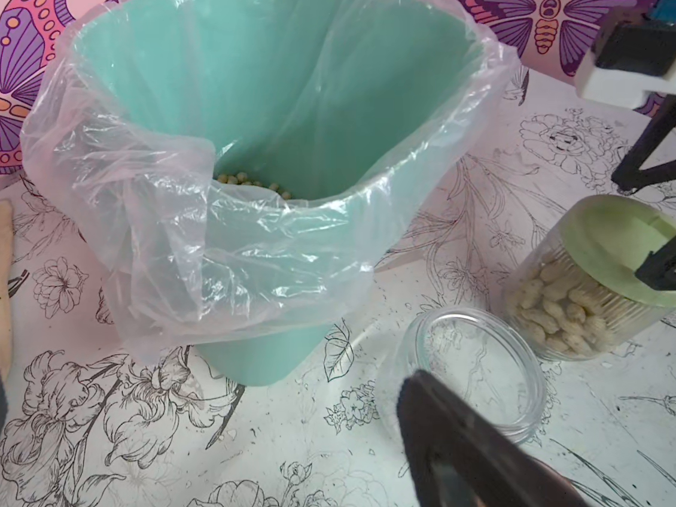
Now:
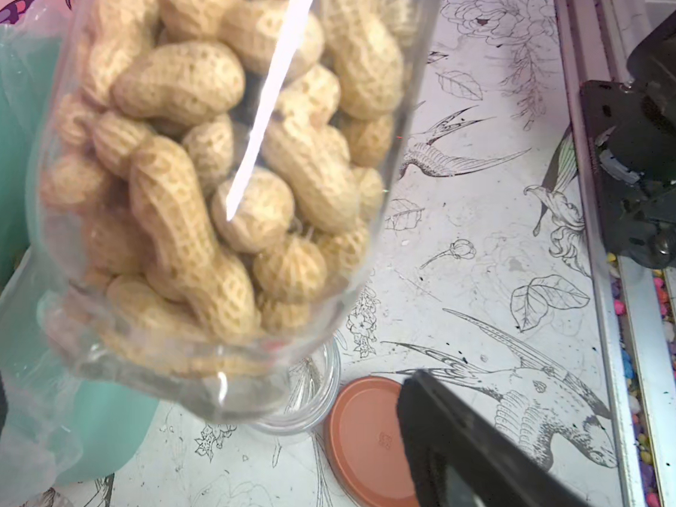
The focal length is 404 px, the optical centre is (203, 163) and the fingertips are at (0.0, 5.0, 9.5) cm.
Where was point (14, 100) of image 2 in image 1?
[329, 44]
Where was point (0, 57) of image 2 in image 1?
[351, 2]
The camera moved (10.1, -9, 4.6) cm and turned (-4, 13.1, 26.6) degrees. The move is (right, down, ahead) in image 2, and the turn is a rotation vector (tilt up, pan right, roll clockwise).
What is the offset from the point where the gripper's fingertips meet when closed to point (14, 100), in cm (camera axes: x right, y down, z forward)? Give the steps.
Match in image 1: (329, 44)
Lens distortion: small
With the camera's turn undone = (329, 44) rotated by (4, -13.1, -26.6) degrees = (166, -6)
Parallax in x = 166 - 14 = 152 px
Pixels from centre = 166 - 203 = -37 px
Depth = (focal length * move right - pixels from centre * move ahead) / parallax = (404 * 10.1 - (-37) * 4.6) / 152 = (4080.4 - (-170.2)) / 152 = 4250.6 / 152 = 28.0 cm
Right of the camera ≈ -13.0 cm
Down from the camera ≈ -4.1 cm
Offset = (right, down, depth) - fingertips = (-13.0, -4.1, 28.0) - (0.0, 5.0, 9.5) = (-13.0, -9.1, 18.5) cm
Between the fingers? no
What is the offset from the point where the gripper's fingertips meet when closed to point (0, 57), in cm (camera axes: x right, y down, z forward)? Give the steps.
Match in image 1: (351, 2)
Lens distortion: small
With the camera's turn undone = (351, 2) rotated by (4, -13.1, -26.6) degrees = (167, -54)
Parallax in x = 167 - 0 = 167 px
Pixels from centre = 167 - 203 = -36 px
Depth = (focal length * move right - pixels from centre * move ahead) / parallax = (404 * 10.1 - (-36) * 4.6) / 167 = (4080.4 - (-165.6)) / 167 = 4246 / 167 = 25.4 cm
Right of the camera ≈ -12.7 cm
Down from the camera ≈ -6.2 cm
Offset = (right, down, depth) - fingertips = (-12.7, -6.2, 25.4) - (0.0, 5.0, 9.5) = (-12.7, -11.2, 15.9) cm
Between the fingers? no
